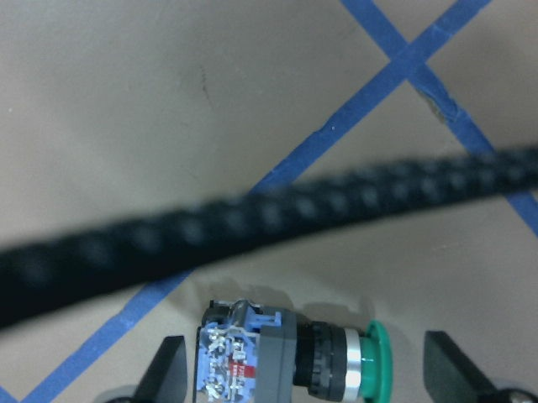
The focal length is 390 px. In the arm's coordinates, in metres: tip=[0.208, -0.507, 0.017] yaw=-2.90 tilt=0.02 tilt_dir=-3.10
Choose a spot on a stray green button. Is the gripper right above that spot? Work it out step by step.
Stray green button: pixel (286, 369)
Going straight down, the gripper lands at: (301, 340)
Offset right in the image ≈ -0.007 m
Offset up in the image ≈ -0.008 m
Image right, in the arm's axes = (cos(yaw), sin(yaw)) = (cos(-2.90), sin(-2.90)) = (-0.971, -0.239)
Image up, in the arm's axes = (-sin(yaw), cos(yaw)) = (0.239, -0.971)
Move = offset right × image right + offset up × image up = -0.007 × (-0.971, -0.239) + (-0.008) × (0.239, -0.971) = (0.005, 0.009) m
Goal = tip + move = (0.208, -0.507) + (0.005, 0.009) = (0.213, -0.498) m
Length of the move = √(0.005² + 0.009²) = 0.010 m
Lined up (within 0.02 m)? 0.010 < 0.02, so yes
